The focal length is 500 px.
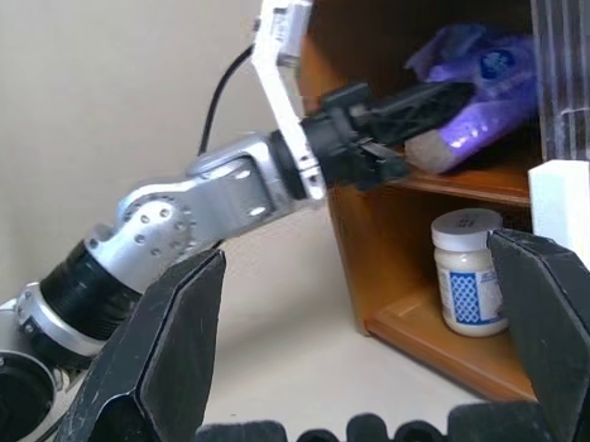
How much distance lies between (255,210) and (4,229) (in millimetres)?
595

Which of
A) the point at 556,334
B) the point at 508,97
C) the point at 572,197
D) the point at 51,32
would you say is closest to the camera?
the point at 556,334

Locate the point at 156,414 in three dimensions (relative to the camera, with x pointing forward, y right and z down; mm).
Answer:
(71, -20, 28)

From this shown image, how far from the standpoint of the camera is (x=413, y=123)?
31.6 cm

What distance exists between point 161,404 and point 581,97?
0.834ft

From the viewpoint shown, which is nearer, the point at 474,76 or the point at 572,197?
the point at 572,197

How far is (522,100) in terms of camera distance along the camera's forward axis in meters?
0.334

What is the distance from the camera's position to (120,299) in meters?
0.296

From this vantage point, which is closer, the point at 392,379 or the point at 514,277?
the point at 514,277

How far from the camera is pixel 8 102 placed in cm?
71.9

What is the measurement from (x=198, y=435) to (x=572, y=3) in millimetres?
262

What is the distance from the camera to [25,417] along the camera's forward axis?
11.42 inches

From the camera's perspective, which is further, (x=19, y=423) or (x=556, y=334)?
(x=19, y=423)

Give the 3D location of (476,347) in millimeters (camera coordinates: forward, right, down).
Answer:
(408, 152, 107)

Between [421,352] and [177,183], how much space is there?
0.266m

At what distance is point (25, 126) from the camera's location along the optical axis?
2.398ft

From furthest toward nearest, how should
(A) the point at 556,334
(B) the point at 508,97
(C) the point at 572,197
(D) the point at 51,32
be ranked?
(D) the point at 51,32, (B) the point at 508,97, (C) the point at 572,197, (A) the point at 556,334

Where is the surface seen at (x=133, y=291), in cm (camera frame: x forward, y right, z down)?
(29.5, -9.7, 4.3)

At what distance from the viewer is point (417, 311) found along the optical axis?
1.593 ft

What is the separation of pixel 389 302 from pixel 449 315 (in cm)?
7.9

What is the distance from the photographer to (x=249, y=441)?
6.3 centimetres

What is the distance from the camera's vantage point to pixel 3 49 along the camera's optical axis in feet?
2.327

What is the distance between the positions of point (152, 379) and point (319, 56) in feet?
1.251
